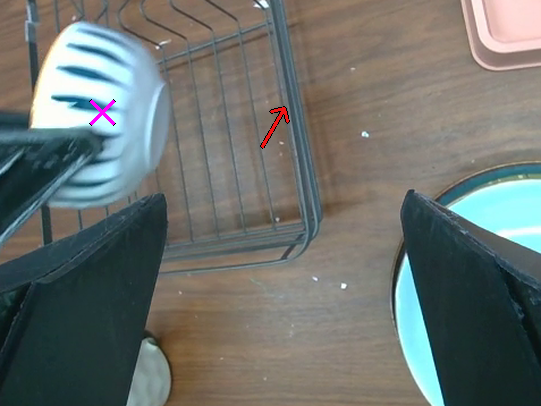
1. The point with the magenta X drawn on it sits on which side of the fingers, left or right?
left
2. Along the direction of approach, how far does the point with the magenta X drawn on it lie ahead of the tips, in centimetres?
approximately 7.7 centimeters
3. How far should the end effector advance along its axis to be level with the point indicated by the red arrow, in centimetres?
approximately 22.6 centimeters
